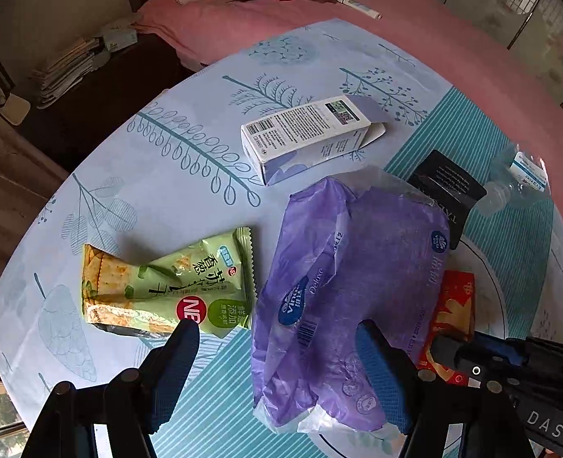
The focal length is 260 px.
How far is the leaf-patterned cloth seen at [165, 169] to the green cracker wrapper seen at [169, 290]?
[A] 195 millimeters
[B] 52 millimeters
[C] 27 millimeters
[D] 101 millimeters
D
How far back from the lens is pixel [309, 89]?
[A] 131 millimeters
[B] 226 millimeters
B
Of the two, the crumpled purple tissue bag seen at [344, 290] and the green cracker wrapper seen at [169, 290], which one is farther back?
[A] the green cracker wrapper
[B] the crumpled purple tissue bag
A
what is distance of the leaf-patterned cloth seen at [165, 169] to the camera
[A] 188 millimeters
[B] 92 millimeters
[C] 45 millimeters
A
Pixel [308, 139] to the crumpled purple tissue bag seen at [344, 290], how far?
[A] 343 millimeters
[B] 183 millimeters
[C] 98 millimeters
C
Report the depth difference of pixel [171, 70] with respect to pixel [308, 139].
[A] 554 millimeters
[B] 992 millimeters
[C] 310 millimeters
A
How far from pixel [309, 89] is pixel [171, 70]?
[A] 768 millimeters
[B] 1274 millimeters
A
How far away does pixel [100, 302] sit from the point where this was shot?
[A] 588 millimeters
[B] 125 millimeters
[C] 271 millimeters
B
